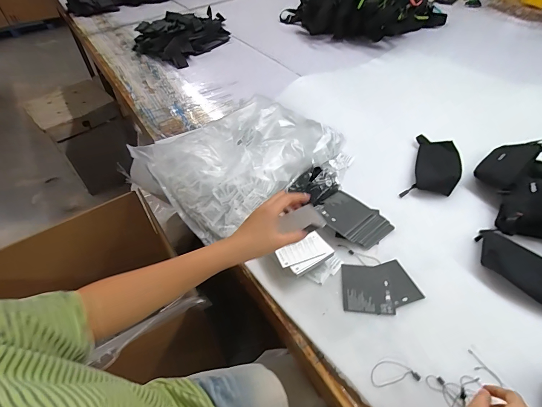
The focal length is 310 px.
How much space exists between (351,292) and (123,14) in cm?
224.8

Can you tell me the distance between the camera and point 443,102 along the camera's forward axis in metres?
1.196

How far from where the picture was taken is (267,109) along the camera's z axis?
36.61 inches

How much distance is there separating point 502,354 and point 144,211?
40.82 inches

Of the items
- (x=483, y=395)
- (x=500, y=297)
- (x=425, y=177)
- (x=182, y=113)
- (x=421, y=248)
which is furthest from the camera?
(x=182, y=113)

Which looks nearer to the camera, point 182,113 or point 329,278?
point 329,278

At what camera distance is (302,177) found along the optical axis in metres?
0.763

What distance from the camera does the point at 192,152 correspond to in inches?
29.44

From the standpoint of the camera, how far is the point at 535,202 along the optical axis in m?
0.658

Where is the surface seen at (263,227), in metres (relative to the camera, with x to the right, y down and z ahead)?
(-0.012, 0.035, 0.446)

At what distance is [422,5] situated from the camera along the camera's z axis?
5.012 ft

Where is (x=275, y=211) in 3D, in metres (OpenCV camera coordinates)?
(0.005, 0.013, 0.461)

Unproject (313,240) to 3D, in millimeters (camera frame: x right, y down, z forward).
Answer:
(82, 75, 616)

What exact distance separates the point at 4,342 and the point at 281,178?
1.868 feet

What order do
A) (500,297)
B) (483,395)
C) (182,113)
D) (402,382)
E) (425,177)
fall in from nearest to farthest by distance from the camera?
1. (483,395)
2. (402,382)
3. (500,297)
4. (425,177)
5. (182,113)

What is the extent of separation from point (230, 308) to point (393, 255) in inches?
17.83

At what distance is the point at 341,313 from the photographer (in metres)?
0.554

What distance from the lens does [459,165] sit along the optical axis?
783 mm

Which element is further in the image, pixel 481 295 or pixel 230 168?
pixel 230 168

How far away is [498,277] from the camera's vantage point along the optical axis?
60.4 centimetres

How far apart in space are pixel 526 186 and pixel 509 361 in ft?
1.261

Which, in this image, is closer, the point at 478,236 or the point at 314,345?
the point at 314,345

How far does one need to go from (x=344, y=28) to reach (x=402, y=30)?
0.260 metres
